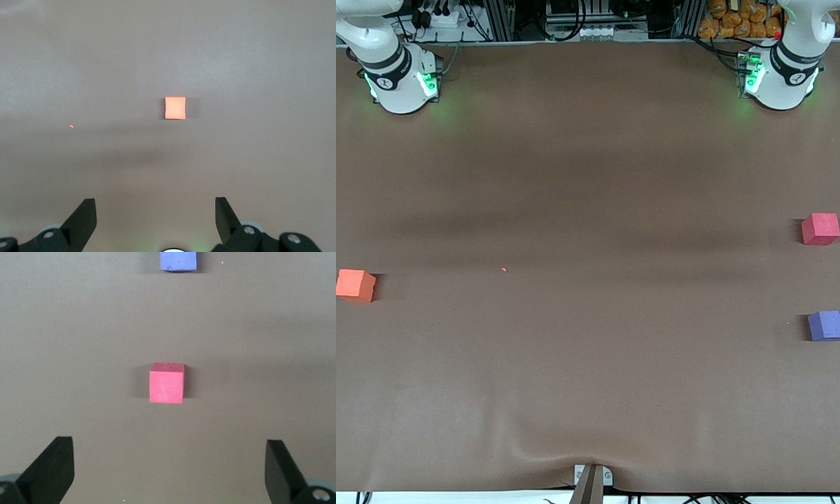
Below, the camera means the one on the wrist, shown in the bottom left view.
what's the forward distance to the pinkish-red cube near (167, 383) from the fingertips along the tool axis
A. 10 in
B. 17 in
B. 17 in
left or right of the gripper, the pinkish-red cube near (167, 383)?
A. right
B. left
B. left
